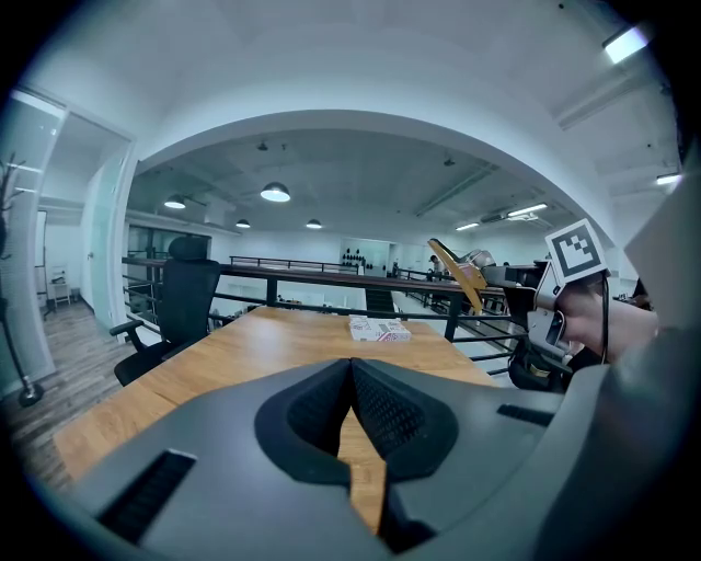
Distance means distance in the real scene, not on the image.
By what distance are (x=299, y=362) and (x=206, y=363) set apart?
11.45 inches

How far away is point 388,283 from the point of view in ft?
3.514

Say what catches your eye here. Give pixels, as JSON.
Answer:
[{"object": "clip", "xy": [470, 266]}]

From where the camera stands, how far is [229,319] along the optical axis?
1223 millimetres

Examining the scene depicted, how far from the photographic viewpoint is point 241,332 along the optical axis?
0.602 metres

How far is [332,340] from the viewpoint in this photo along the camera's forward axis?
0.660 meters

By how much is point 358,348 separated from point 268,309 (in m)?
0.621

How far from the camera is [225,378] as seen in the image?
0.337 metres

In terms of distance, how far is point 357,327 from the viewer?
72.8 centimetres

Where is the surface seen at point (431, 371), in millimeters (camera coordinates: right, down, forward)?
(263, 309, 480)

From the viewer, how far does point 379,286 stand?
1075 millimetres

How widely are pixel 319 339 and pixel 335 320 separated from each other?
23.0 cm

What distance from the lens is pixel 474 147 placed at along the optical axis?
1050 mm

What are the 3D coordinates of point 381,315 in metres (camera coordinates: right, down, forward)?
(0.209, 0.252, 1.147)
